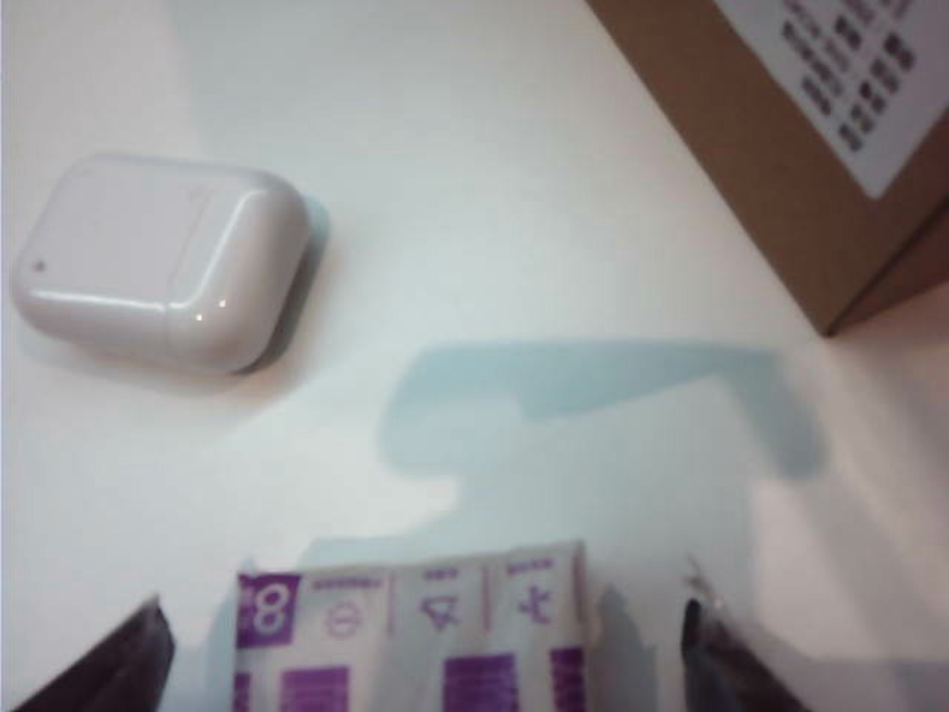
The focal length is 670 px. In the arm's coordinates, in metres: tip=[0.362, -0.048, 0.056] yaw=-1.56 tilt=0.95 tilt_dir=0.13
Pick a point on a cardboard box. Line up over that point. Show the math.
Cardboard box: at (851, 252)
Going straight down, the gripper lands at: (421, 627)
Gap right in the picture ≈ 0.068 m
Gap up in the picture ≈ 0.058 m
Picture right, in the arm's axes = (cos(yaw), sin(yaw)) = (cos(-1.56), sin(-1.56)) = (0.011, -1.000)
Picture up, in the arm's axes = (-sin(yaw), cos(yaw)) = (1.000, 0.011)
Move = gap right × picture right + gap up × picture up = 0.068 × (0.011, -1.000) + 0.058 × (1.000, 0.011) = (0.059, -0.067) m
Target = tip + move = (0.362, -0.048) + (0.059, -0.067) = (0.421, -0.115) m
Length of the move = √(0.059² + (-0.067)²) = 0.089 m
Lined up already (within 0.02 m)? 0.089 ≥ 0.02, so no
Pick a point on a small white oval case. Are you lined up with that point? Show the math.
Small white oval case: at (156, 260)
Going straight down, the gripper lands at: (421, 627)
Gap right in the picture ≈ -0.054 m
Gap up in the picture ≈ 0.063 m
Picture right, in the arm's axes = (cos(yaw), sin(yaw)) = (cos(-1.56), sin(-1.56)) = (0.011, -1.000)
Picture up, in the arm's axes = (-sin(yaw), cos(yaw)) = (1.000, 0.011)
Move = gap right × picture right + gap up × picture up = -0.054 × (0.011, -1.000) + 0.063 × (1.000, 0.011) = (0.062, 0.055) m
Target = tip + move = (0.362, -0.048) + (0.062, 0.055) = (0.424, 0.007) m
Length of the move = √(0.062² + 0.055²) = 0.083 m
Lined up (within 0.02 m)? 0.083 ≥ 0.02, so no
